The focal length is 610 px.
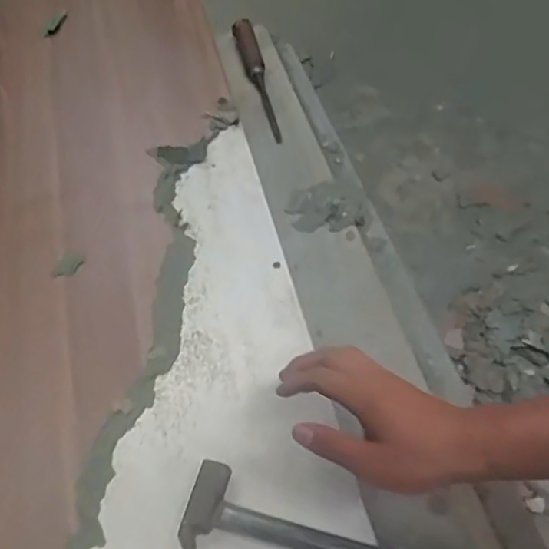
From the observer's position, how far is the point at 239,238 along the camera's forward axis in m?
0.735

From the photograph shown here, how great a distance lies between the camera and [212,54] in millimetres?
955

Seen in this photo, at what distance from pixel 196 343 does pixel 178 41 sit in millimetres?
558

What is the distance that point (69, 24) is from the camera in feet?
3.314

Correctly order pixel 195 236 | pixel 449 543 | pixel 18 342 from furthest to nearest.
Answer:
pixel 195 236, pixel 18 342, pixel 449 543

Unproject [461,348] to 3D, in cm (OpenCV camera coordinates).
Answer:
(45.0, 17.9, 149.9)

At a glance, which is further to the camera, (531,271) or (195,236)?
(531,271)

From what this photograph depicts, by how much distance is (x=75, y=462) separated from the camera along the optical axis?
590mm

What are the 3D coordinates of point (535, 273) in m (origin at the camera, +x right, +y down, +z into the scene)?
(0.677, -0.003, 1.617)

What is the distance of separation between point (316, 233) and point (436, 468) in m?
0.404

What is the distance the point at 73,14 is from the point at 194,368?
705 millimetres

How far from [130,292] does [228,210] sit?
6.22 inches

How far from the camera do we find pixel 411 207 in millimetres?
1750

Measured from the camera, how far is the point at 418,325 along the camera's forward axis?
720mm

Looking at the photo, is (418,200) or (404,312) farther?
(418,200)

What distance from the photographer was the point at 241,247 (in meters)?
0.727

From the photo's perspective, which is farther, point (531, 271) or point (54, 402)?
point (531, 271)

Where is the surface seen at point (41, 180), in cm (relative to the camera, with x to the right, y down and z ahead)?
(-31.6, -12.7, 81.4)

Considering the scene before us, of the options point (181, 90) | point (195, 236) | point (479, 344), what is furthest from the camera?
point (479, 344)

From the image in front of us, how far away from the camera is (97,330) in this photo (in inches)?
26.45

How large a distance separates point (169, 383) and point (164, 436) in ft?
0.189

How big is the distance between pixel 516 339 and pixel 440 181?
539mm

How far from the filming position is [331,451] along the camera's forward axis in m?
0.464
